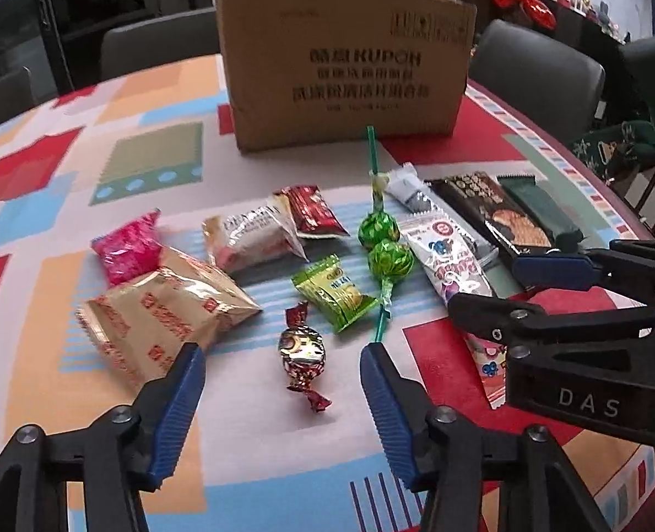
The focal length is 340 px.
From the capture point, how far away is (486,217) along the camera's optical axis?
0.22 meters

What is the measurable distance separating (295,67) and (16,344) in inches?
11.53

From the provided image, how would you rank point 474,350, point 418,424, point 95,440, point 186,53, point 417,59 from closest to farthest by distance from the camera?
point 95,440
point 418,424
point 474,350
point 417,59
point 186,53

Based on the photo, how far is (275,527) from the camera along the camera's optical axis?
0.11 meters

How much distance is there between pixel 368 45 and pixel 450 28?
0.08 meters

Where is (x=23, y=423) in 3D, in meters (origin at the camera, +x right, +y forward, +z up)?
(-0.165, 0.115, -0.091)

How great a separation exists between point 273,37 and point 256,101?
5.8 cm

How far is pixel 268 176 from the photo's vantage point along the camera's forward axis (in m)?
0.27

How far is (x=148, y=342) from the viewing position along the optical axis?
0.14m

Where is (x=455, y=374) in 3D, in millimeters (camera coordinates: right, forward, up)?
(68, 162, -56)

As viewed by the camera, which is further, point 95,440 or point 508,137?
point 508,137

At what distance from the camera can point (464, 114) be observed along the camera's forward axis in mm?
390

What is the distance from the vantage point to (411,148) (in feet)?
1.02

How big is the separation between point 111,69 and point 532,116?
0.99m

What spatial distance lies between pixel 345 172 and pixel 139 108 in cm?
33.1

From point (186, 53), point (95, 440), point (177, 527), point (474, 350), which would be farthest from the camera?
point (186, 53)

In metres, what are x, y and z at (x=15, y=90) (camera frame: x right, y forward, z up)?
(-0.716, 0.455, 0.427)

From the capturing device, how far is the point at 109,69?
56.4cm

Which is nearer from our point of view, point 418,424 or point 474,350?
point 418,424

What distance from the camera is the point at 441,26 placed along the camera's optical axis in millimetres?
233

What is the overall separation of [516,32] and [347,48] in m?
0.74

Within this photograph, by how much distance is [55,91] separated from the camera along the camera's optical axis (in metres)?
1.07

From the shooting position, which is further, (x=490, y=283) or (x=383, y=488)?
(x=490, y=283)
